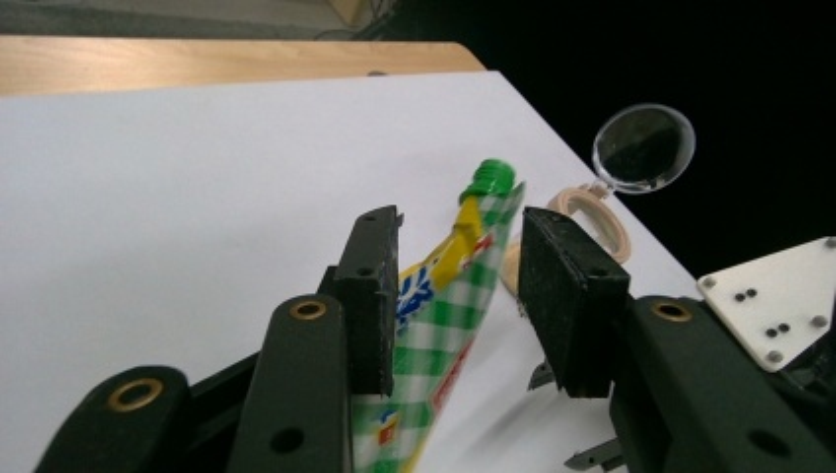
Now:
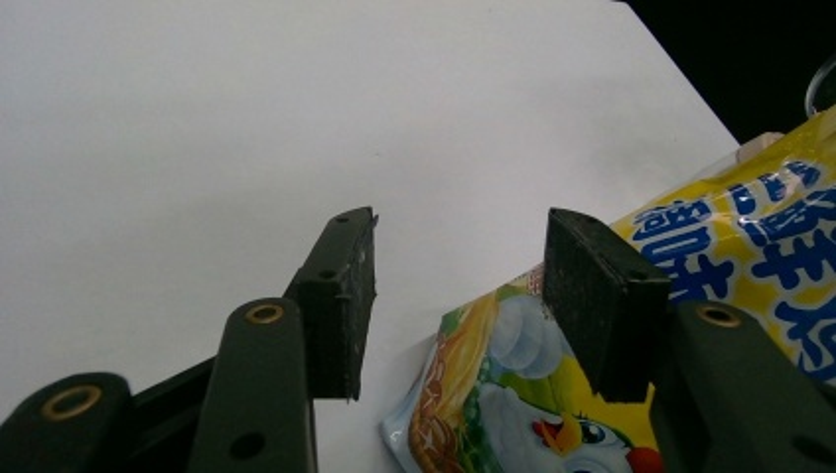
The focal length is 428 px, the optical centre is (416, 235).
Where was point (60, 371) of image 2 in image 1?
out of view
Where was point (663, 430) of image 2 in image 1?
on the gripper
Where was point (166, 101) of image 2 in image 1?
[45, 227]
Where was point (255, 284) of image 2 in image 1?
[118, 364]
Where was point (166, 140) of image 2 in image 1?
[44, 259]
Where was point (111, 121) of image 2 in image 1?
out of view
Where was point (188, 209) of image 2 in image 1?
[61, 312]
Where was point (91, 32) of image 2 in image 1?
out of view
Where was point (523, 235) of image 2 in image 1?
hidden
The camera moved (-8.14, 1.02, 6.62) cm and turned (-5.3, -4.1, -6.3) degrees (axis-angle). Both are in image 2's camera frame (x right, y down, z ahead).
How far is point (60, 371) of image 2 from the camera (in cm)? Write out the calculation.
Same point in image 1: out of view, so can't triangulate
Estimated depth ≈ 13.3 cm
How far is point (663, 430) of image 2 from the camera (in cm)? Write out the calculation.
Same point in image 1: it moves with the camera, so can't triangulate
Estimated depth ≈ 6.8 cm
